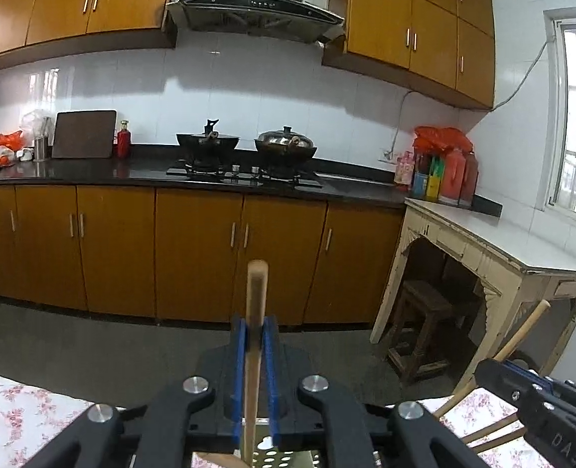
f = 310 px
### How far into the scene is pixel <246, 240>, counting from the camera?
4.5 feet

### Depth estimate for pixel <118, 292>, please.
4.4 feet

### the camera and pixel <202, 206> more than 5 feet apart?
nope

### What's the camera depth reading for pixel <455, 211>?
4.4 feet

